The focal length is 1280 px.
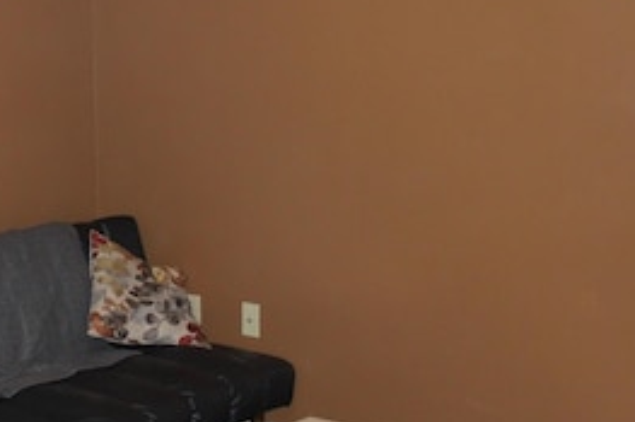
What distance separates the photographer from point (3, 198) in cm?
438

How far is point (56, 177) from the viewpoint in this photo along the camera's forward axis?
4591 millimetres

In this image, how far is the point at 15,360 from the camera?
3914mm

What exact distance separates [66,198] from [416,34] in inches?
57.7

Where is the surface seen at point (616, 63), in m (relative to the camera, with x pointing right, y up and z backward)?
(0.82, 0.41, -3.70)

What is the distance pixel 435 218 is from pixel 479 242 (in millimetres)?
156

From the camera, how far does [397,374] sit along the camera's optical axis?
4.20m

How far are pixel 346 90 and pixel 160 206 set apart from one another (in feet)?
2.92

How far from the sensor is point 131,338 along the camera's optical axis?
4155mm

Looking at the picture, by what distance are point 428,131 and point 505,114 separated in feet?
0.83

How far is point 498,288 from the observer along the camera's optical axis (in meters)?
3.96

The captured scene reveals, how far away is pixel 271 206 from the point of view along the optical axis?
437 centimetres

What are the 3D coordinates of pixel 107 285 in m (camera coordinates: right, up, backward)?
(-0.69, -0.25, -4.20)

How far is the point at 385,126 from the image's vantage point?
13.4ft

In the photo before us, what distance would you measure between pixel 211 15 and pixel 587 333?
5.36 feet

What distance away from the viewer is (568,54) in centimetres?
377

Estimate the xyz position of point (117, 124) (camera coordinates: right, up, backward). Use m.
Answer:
(-0.74, 0.32, -4.69)

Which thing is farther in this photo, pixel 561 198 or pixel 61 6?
pixel 61 6

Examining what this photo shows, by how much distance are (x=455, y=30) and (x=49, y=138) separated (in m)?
1.53
